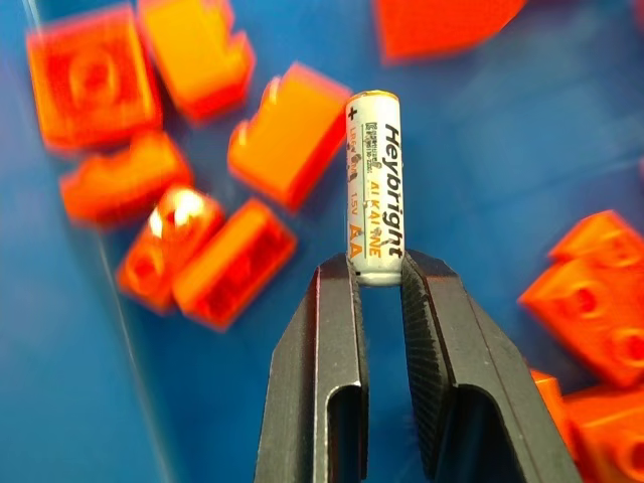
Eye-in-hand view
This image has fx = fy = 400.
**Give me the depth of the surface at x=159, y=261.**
10.7 centimetres

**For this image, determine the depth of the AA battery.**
9.9 centimetres

